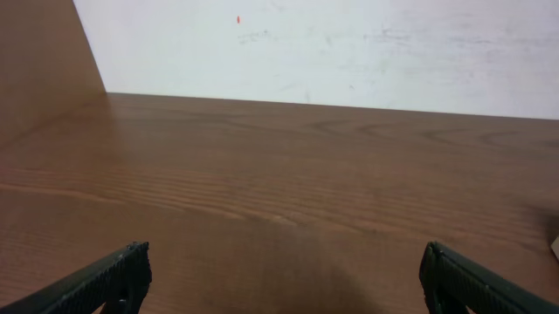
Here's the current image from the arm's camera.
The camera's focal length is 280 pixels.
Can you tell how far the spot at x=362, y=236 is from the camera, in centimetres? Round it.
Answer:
roughly 31cm
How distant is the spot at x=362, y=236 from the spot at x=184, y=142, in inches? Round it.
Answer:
roughly 13in
